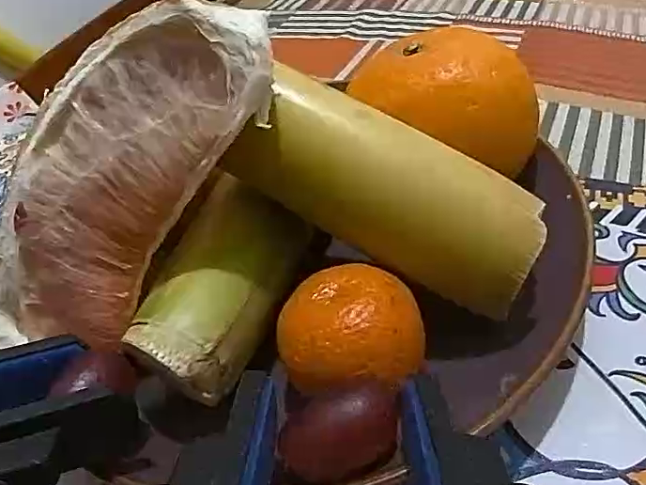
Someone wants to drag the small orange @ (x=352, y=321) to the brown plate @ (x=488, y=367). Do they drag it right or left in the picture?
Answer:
right
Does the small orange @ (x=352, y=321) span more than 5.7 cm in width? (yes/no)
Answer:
no
